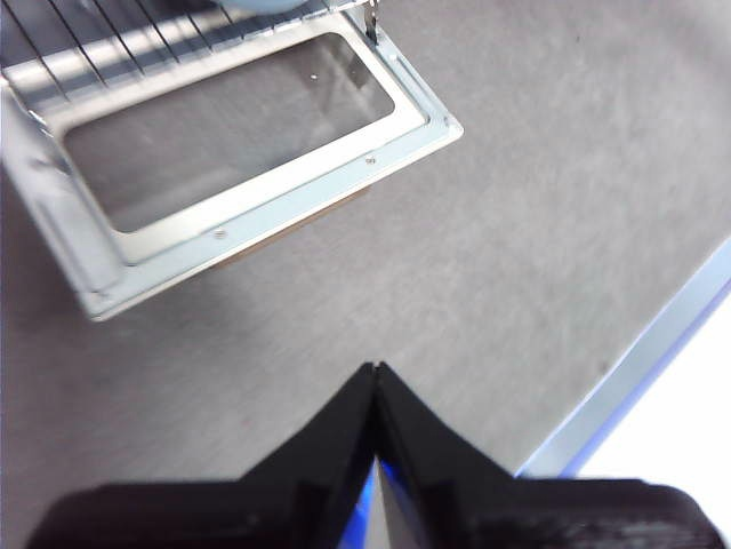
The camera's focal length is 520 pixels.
open door (x, y): 286,195
